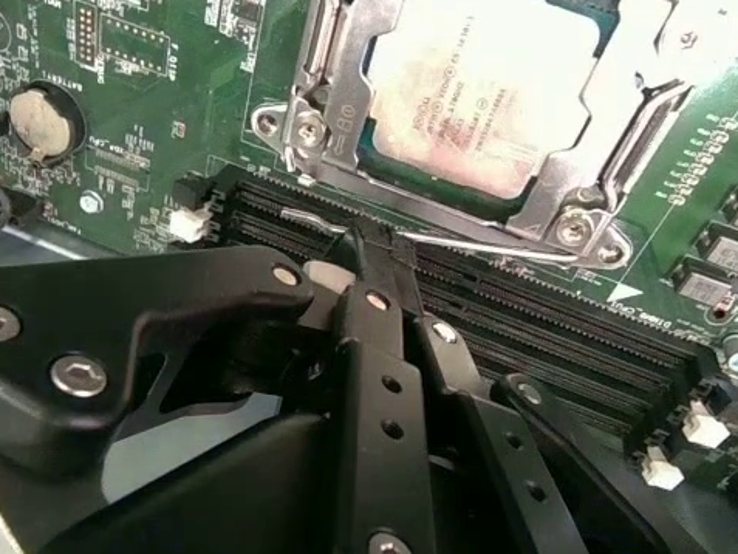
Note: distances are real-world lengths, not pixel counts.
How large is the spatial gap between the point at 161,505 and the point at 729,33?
0.438 feet

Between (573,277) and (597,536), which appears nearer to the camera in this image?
(597,536)

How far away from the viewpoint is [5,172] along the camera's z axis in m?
0.19

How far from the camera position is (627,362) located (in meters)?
0.17

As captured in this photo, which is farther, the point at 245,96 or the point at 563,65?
the point at 245,96

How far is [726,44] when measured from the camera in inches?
4.99

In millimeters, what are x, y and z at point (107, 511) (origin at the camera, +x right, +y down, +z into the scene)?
(-27, 24, 60)

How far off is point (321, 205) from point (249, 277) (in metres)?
0.07

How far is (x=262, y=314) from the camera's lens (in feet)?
0.34

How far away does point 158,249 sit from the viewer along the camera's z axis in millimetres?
195

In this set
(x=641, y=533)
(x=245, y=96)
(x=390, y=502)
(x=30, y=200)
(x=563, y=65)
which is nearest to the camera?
(x=390, y=502)

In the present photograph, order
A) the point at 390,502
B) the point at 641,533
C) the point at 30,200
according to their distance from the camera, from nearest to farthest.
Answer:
the point at 390,502
the point at 641,533
the point at 30,200

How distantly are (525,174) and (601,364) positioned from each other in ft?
0.21

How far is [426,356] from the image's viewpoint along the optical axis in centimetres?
11.7

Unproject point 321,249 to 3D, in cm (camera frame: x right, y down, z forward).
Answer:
(-1.4, -0.8, 17.8)

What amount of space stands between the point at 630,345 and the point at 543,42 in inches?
3.35

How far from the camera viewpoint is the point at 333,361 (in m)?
0.10

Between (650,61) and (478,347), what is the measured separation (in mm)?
87

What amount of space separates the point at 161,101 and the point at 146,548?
0.14 m

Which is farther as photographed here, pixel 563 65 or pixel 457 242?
pixel 457 242

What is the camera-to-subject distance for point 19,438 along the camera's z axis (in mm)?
62

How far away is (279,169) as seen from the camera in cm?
16.9

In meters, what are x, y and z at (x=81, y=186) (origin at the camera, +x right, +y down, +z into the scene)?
(-0.091, -0.029, 0.189)
